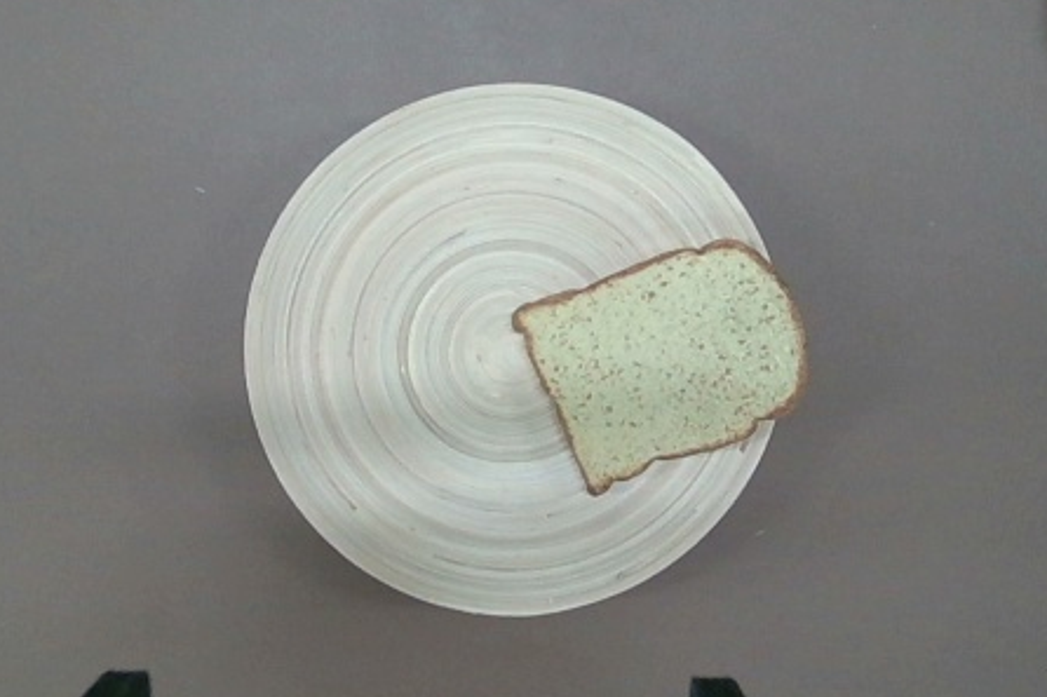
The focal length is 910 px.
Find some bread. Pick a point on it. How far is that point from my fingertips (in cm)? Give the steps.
Where the fingertips would meet: pixel (424, 694), depth ≈ 16.4 cm
Bread: pixel (665, 364), depth ≈ 49.8 cm
Ahead = object depth - fingertip depth = 49.8 - 16.4 = 33.4 cm
Right of the fingertips ≈ 11.1 cm
Down from the fingertips ≈ -5.4 cm
Straight-line distance = √(ahead² + right² + down²) = √(33.4² + 11.1² + (-5.4)²) = 35.6 cm
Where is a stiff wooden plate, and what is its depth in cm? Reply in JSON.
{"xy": [407, 364], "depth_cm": 53.3}
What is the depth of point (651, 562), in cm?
52.6
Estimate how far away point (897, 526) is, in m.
0.554
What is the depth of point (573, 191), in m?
0.505
